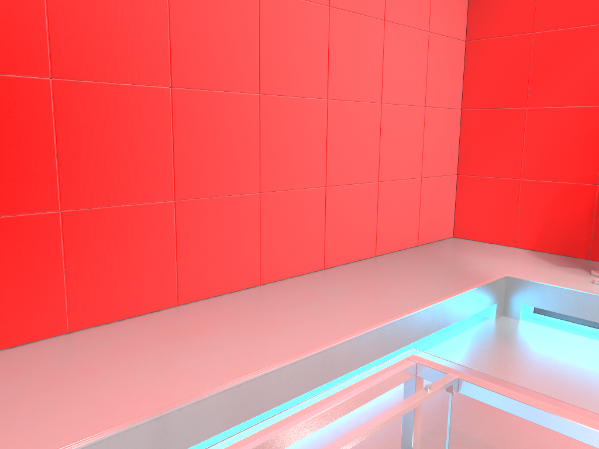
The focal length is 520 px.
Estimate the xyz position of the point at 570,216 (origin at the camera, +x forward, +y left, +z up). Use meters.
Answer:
(3.50, -1.82, 0.05)

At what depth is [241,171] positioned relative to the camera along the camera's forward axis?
2598 mm

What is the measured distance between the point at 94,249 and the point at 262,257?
2.99ft

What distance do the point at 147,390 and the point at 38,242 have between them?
760 mm

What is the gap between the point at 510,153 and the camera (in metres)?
3.74

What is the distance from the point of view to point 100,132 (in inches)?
81.9

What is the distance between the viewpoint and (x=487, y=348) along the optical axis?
2.62 m

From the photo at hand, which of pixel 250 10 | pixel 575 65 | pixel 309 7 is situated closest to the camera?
pixel 250 10

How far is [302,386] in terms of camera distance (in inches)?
75.8

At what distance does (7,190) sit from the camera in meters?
1.87

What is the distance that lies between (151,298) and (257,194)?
0.75 meters

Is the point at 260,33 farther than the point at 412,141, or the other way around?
the point at 412,141

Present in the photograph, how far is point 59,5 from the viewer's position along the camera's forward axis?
191 centimetres

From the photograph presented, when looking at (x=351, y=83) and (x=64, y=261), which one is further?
(x=351, y=83)

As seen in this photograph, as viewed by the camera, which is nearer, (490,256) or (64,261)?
(64,261)

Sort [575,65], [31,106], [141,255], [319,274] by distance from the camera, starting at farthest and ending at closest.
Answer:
1. [575,65]
2. [319,274]
3. [141,255]
4. [31,106]

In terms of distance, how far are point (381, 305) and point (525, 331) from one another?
0.94 metres

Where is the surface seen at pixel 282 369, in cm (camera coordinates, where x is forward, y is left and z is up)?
(184, 6, -51)

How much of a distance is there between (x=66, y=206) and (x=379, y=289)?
157 cm

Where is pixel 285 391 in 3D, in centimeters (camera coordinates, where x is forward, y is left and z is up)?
(187, 5, -60)

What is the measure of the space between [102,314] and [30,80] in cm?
96

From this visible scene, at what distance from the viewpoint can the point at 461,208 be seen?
4.07 metres

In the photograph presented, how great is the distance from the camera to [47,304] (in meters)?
2.03
